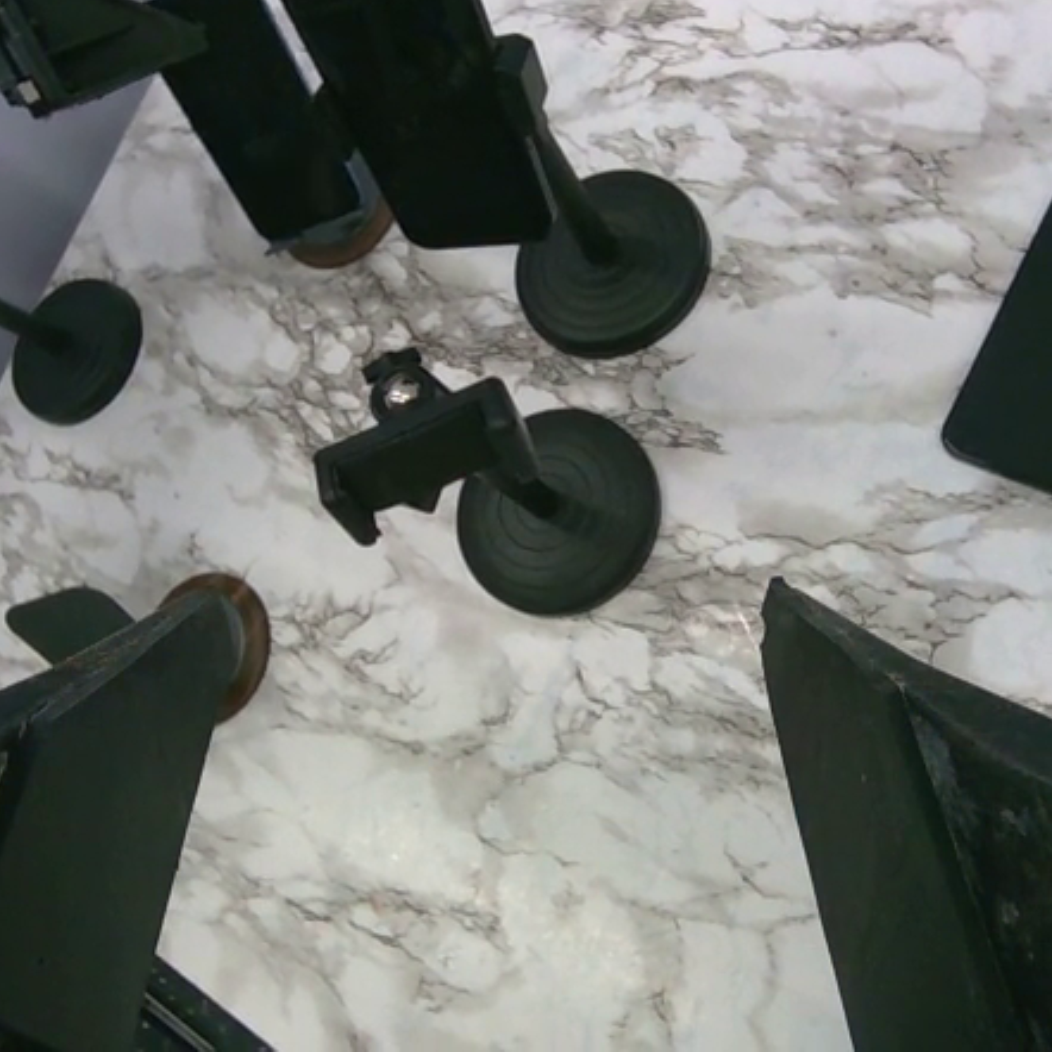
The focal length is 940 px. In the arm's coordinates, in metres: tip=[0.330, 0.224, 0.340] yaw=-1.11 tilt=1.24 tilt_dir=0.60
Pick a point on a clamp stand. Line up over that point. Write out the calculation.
Clamp stand: pixel (558, 522)
Where the gripper would land: (778, 745)
Error right in the image ≈ -0.099 m
Error up in the image ≈ 0.114 m
Image right, in the arm's axes = (cos(yaw), sin(yaw)) = (cos(-1.11), sin(-1.11)) = (0.445, -0.896)
Image up, in the arm's axes = (-sin(yaw), cos(yaw)) = (0.896, 0.445)
Move = error right · image right + error up · image up = -0.099 · (0.445, -0.896) + 0.114 · (0.896, 0.445) = (0.058, 0.139) m
Goal = tip + move = (0.330, 0.224) + (0.058, 0.139) = (0.388, 0.363) m
Distance to move = √(0.058² + 0.139²) = 0.151 m
Already lined up (within 0.02 m)? 0.151 ≥ 0.02, so no
